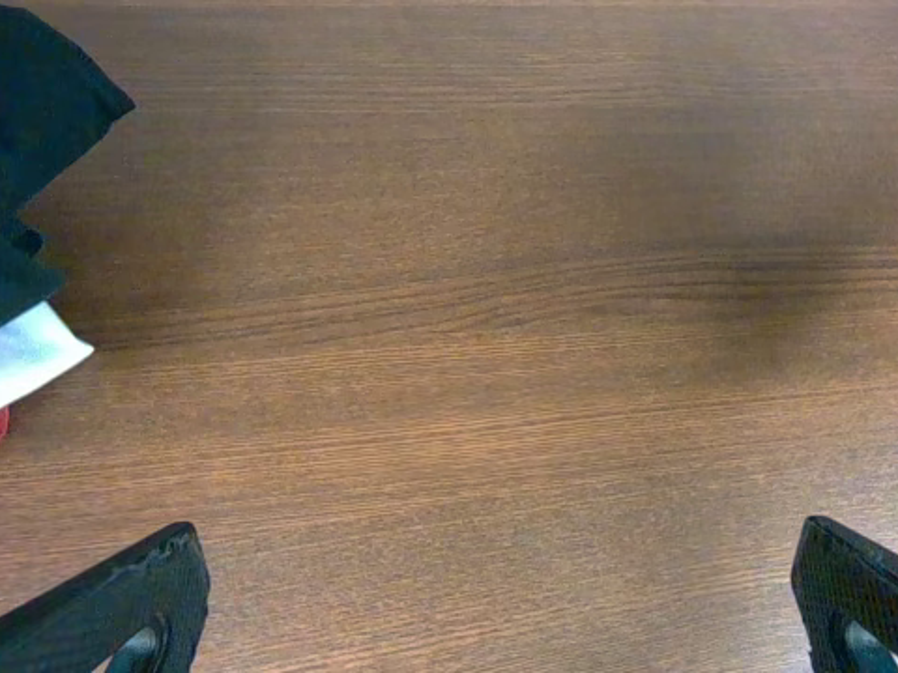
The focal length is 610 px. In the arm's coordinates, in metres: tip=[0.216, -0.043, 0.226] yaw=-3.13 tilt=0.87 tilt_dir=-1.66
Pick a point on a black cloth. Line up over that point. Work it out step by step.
Black cloth: pixel (14, 103)
Going straight down, the gripper lands at: (446, 582)
Offset right in the picture ≈ -0.203 m
Offset up in the picture ≈ 0.192 m
Picture right, in the arm's axes = (cos(yaw), sin(yaw)) = (cos(-3.13), sin(-3.13)) = (-1.000, -0.012)
Picture up, in the arm's axes = (-sin(yaw), cos(yaw)) = (0.012, -1.000)
Move = offset right · picture right + offset up · picture up = -0.203 · (-1.000, -0.012) + 0.192 · (0.012, -1.000) = (0.205, -0.190) m
New position = tip + move = (0.216, -0.043) + (0.205, -0.190) = (0.421, -0.233) m
Distance to move = √(0.205² + (-0.190)²) = 0.280 m
Lined up before the move (within 0.02 m)? 0.280 ≥ 0.02, so no
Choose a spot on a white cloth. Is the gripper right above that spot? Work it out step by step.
White cloth: pixel (27, 354)
Going straight down, the gripper lands at: (446, 582)
Offset right in the picture ≈ -0.222 m
Offset up in the picture ≈ 0.107 m
Picture right, in the arm's axes = (cos(yaw), sin(yaw)) = (cos(-3.13), sin(-3.13)) = (-1.000, -0.012)
Picture up, in the arm's axes = (-sin(yaw), cos(yaw)) = (0.012, -1.000)
Move = offset right · picture right + offset up · picture up = -0.222 · (-1.000, -0.012) + 0.107 · (0.012, -1.000) = (0.223, -0.104) m
New position = tip + move = (0.216, -0.043) + (0.223, -0.104) = (0.439, -0.147) m
Distance to move = √(0.223² + (-0.104)²) = 0.246 m
Lined up (within 0.02 m)? 0.246 ≥ 0.02, so no
